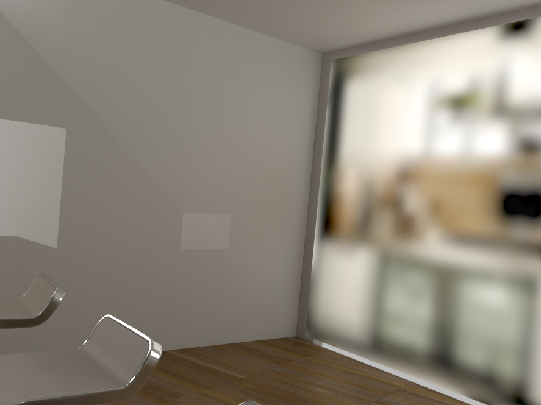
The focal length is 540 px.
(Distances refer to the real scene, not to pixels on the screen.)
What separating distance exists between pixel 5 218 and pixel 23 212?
0.11m

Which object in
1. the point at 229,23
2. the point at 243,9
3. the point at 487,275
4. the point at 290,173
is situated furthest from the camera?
the point at 290,173

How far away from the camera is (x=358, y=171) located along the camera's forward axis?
472 centimetres

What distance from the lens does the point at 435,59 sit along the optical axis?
4.16 meters

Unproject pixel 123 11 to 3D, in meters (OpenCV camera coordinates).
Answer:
(-1.08, -1.41, 4.00)

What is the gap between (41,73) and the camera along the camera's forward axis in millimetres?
3681

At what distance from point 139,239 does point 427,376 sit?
241 centimetres

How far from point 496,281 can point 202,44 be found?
113 inches

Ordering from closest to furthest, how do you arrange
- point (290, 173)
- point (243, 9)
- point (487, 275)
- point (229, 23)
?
1. point (487, 275)
2. point (243, 9)
3. point (229, 23)
4. point (290, 173)

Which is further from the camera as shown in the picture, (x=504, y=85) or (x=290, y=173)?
(x=290, y=173)

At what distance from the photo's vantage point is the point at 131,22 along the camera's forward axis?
159 inches

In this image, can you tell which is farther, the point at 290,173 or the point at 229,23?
the point at 290,173

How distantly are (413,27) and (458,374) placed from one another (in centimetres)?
264

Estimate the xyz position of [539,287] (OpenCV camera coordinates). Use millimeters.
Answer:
(1711, 543, 3411)

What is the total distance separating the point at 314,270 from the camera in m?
5.06

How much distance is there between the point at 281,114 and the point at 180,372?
94.9 inches

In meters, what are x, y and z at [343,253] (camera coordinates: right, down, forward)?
(0.64, 0.45, 4.79)

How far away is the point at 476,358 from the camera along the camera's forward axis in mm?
3714

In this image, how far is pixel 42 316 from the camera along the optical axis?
2142mm

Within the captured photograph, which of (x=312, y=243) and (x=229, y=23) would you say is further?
(x=312, y=243)

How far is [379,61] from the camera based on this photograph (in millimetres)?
4616

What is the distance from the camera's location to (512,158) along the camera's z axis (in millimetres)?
3616

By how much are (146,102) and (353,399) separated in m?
2.64
